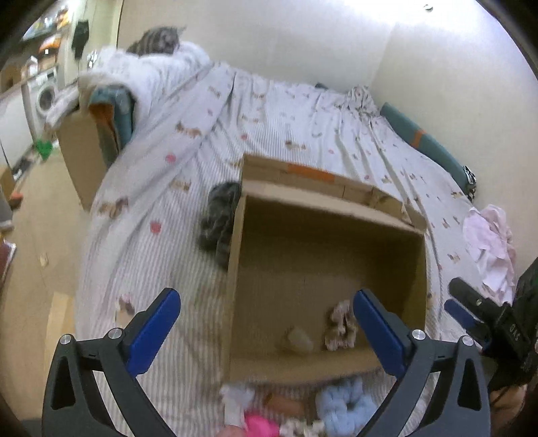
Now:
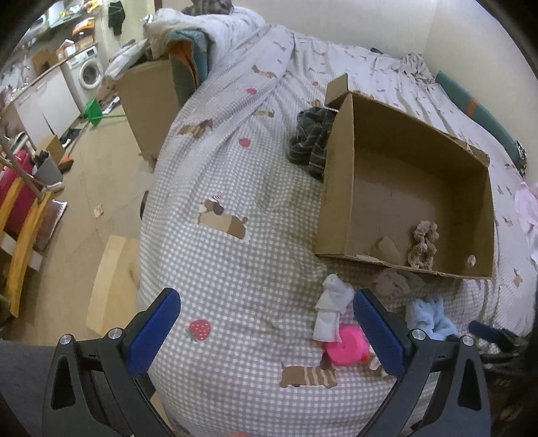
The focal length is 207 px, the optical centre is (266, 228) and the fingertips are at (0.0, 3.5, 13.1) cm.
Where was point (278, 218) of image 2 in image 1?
[184, 318]
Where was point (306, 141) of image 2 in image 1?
[212, 229]
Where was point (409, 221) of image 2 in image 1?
[325, 303]
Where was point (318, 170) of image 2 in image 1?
[225, 261]
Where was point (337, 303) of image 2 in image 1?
[238, 401]
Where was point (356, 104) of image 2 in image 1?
[250, 206]
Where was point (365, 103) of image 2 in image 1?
[260, 205]
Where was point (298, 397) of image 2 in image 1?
out of view
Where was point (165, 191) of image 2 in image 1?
[88, 278]
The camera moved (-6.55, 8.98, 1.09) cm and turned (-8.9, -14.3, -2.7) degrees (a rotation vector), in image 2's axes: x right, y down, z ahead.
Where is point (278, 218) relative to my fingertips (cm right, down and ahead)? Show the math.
In image 1: (184, 318)
Lens distortion: too large to triangulate
Depth ≈ 27.3 cm
Right of the camera = (x − centre x) × depth / focal length = (278 − 266) × 27.3 / 207 = 1.6 cm
Down from the camera = (y − centre y) × depth / focal length = (218 − 228) × 27.3 / 207 = -1.3 cm
From the fingertips = (right, down, depth) − fingertips = (1.6, -1.3, 27.3) − (0.0, 3.5, 13.1) = (1.6, -4.8, 14.2) cm
Between the fingers? no
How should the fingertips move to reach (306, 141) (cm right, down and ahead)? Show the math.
In image 1: (212, 229)
Lens distortion: too large to triangulate
Depth ≈ 30.5 cm
Right of the camera ≈ 6.3 cm
Down from the camera ≈ -13.9 cm
From the fingertips = (right, down, depth) − fingertips = (6.3, -13.9, 30.5) − (0.0, 3.5, 13.1) = (6.3, -17.4, 17.4) cm
Between the fingers? no
